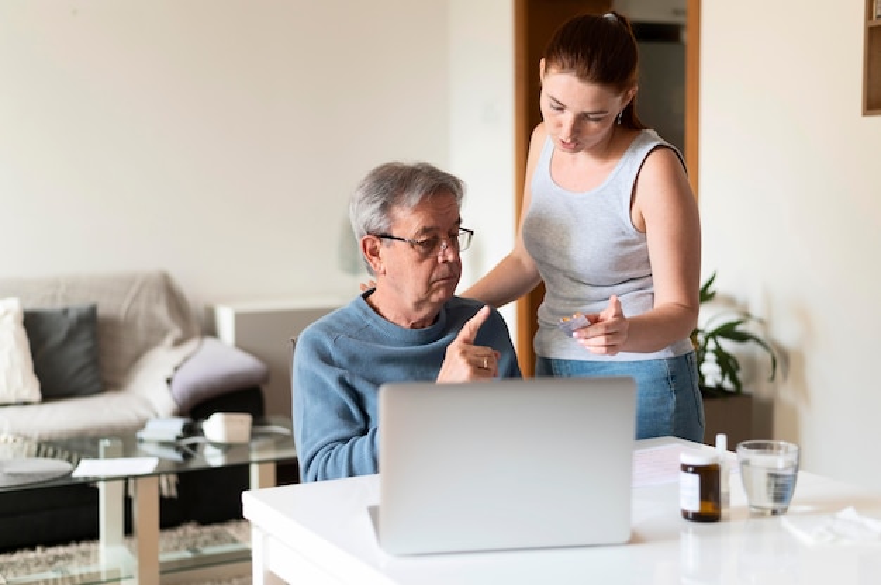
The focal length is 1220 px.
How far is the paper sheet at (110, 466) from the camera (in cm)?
344.5
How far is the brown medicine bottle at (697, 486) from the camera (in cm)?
164.3
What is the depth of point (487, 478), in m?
1.479
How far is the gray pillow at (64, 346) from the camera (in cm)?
455.9
